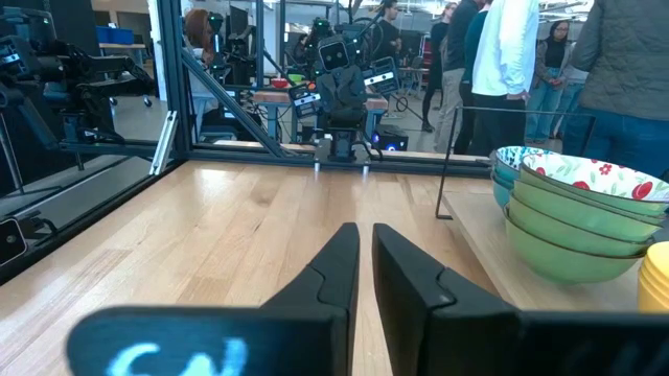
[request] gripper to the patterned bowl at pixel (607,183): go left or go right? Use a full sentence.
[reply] Aligning the TCP with the patterned bowl at pixel (607,183) requires a shift to the right.
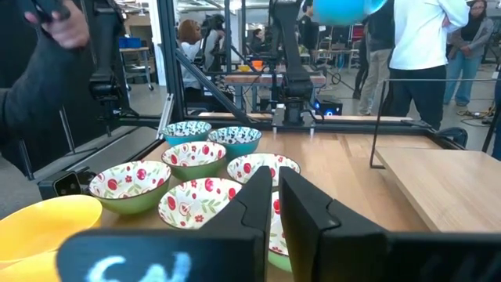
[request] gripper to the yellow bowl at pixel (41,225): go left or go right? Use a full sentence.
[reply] Aligning the TCP with the yellow bowl at pixel (41,225) requires a shift to the left.
